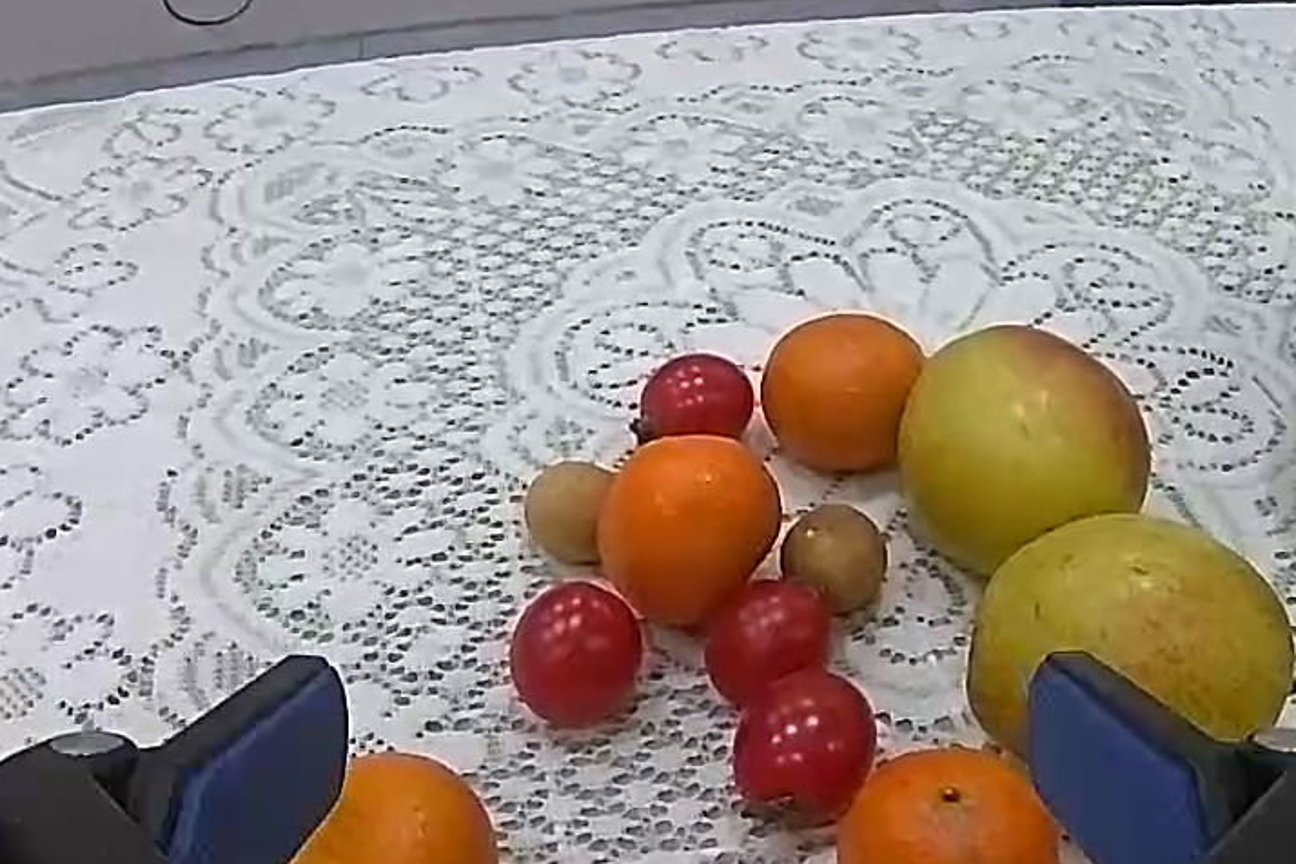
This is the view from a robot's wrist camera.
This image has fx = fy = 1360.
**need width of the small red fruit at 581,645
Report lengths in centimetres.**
Close to 3.0 centimetres.

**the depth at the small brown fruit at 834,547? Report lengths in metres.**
Depth: 0.329 metres.

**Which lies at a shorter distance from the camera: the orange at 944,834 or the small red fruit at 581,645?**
The orange, it seems.

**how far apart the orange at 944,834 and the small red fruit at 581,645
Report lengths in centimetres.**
Best guess: 9.6 centimetres.

